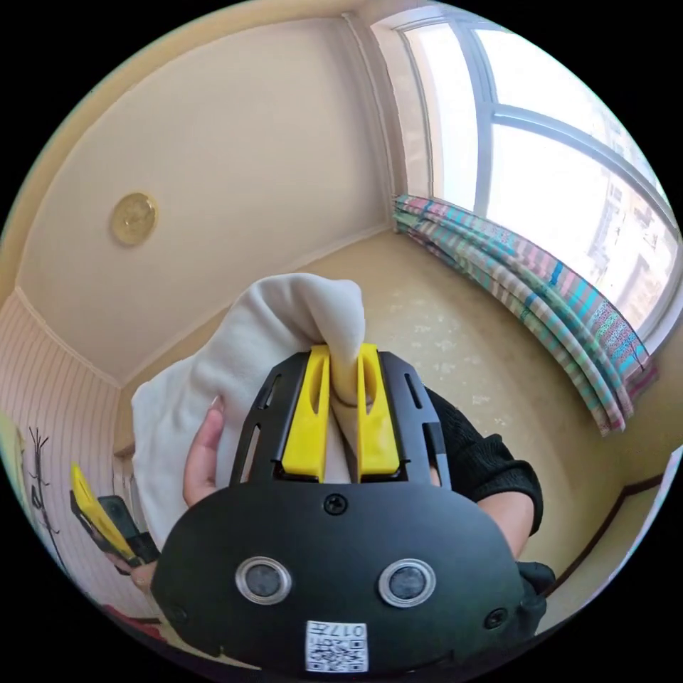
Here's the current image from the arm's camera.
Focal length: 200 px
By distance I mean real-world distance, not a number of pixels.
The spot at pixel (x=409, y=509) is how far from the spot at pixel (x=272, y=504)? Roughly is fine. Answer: ~4 centimetres
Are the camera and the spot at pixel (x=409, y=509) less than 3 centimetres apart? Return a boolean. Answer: false
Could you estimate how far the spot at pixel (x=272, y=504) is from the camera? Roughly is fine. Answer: 4 centimetres from the camera.
